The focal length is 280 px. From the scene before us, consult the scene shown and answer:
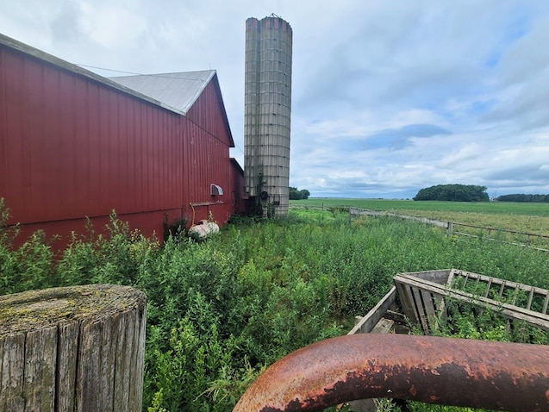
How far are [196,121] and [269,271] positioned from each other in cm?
644

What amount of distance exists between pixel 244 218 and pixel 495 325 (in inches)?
412

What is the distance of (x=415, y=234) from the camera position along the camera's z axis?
29.0 ft

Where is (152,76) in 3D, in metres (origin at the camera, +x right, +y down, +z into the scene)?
(-5.10, -5.41, 11.56)

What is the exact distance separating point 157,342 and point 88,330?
2.06 m

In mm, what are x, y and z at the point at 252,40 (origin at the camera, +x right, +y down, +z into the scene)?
(-1008, -7759, 12960)

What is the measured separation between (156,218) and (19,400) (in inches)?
274

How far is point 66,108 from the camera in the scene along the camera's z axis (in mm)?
4684

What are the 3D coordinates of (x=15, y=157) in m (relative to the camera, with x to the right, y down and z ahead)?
(-3.70, -0.70, 3.96)

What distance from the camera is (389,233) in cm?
901

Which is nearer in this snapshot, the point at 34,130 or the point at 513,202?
the point at 34,130

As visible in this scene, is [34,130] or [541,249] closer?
[34,130]

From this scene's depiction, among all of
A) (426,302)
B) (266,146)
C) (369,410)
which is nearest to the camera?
(369,410)

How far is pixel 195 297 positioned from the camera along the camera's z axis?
3004 mm

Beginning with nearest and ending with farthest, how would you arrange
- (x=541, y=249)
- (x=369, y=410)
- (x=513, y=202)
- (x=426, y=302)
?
(x=369, y=410) → (x=426, y=302) → (x=541, y=249) → (x=513, y=202)

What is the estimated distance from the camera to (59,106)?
454 cm

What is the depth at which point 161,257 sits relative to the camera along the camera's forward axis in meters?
3.53

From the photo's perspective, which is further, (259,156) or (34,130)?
(259,156)

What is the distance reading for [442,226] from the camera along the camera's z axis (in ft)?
35.7

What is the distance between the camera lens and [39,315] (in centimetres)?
75

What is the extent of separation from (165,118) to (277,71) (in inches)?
293

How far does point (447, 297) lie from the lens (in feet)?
10.7

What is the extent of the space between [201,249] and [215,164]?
770 cm
